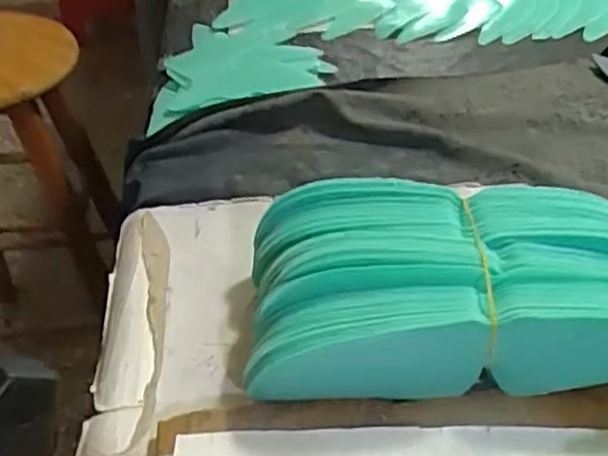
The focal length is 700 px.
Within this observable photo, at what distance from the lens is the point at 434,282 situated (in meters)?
0.360

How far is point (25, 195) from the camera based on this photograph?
5.820ft

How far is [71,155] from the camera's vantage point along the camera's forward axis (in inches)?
48.70

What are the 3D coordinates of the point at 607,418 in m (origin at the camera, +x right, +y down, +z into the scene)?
(0.163, 0.103, 0.358)

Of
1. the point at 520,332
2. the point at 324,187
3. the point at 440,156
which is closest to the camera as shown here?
the point at 520,332

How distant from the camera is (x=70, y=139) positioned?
1242 mm

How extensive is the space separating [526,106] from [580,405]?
30.3 centimetres

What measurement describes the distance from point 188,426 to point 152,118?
0.295 meters

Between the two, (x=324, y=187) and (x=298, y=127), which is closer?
(x=324, y=187)

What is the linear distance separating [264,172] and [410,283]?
202 millimetres

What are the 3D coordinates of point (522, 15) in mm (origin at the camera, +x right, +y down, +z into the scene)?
(221, -215, 697)

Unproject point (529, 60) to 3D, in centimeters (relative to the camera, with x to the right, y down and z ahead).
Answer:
(22.3, -16.6, 67.8)

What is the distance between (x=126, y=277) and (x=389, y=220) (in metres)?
0.184

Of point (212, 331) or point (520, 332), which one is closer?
point (520, 332)

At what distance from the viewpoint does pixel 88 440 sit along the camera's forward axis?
37.4 cm

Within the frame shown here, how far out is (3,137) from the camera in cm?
193.2

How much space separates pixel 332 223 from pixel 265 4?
45.5 centimetres

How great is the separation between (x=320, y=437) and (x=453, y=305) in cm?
9.4

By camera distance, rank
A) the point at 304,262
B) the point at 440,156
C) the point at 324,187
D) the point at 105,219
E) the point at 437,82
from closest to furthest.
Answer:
the point at 304,262 < the point at 324,187 < the point at 440,156 < the point at 437,82 < the point at 105,219

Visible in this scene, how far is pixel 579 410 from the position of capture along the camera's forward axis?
14.10 inches

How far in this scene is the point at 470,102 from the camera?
23.07 inches

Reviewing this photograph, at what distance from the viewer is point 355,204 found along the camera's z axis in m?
0.404

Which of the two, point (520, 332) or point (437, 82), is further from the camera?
point (437, 82)
